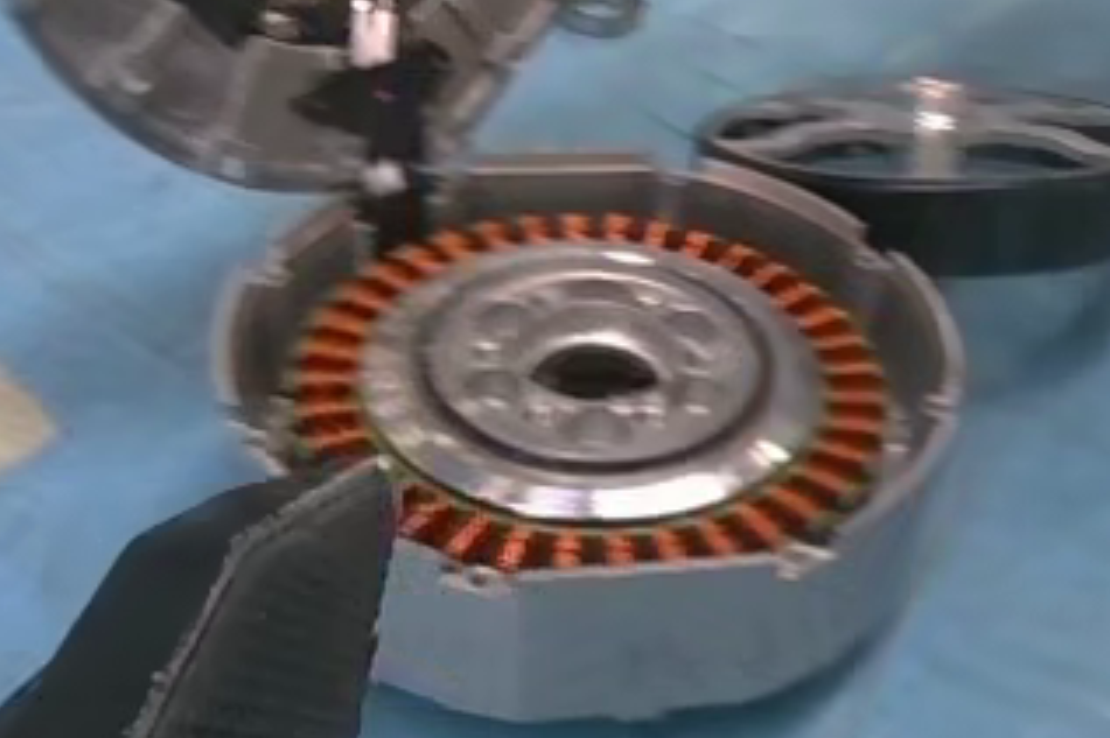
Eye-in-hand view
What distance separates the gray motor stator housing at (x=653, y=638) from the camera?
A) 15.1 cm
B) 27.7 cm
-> A)
